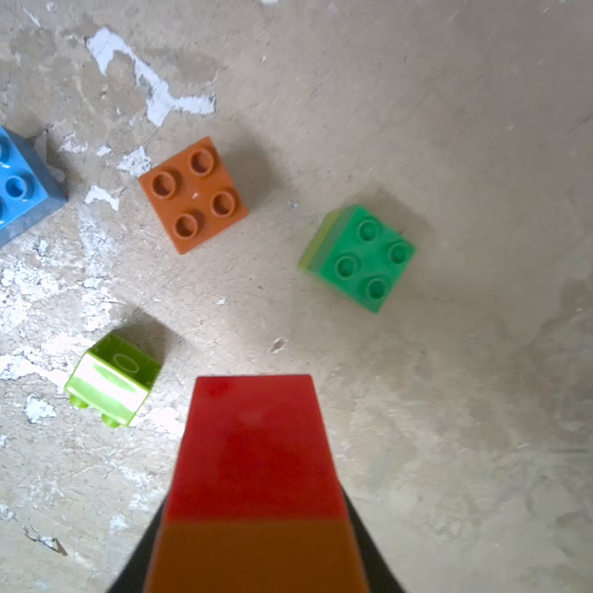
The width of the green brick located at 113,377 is 3.1 centimetres.
